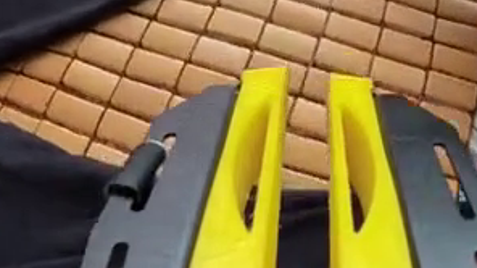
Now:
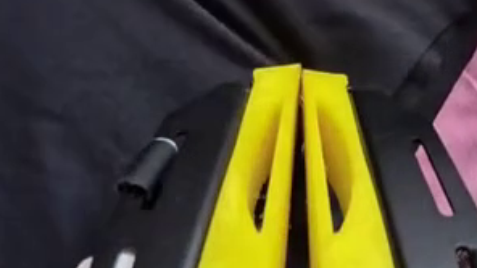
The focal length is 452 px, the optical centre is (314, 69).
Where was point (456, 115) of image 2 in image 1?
out of view
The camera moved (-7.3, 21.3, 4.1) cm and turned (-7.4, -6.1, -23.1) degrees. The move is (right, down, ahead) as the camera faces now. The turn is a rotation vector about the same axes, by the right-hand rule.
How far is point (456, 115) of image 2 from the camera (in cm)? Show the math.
Match in image 1: out of view, so can't triangulate
Estimated depth ≈ 20.8 cm
